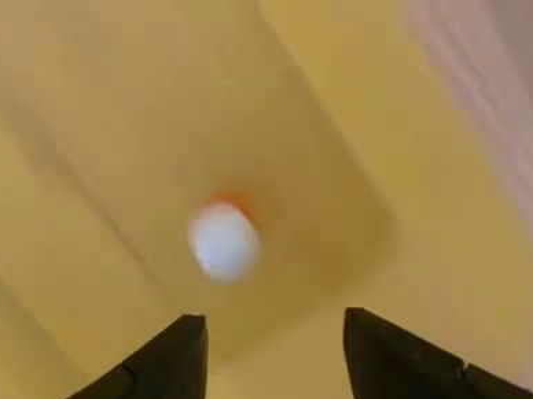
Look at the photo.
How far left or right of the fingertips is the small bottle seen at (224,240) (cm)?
Left by 1.3 centimeters.
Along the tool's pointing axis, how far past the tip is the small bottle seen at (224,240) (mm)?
13 millimeters.
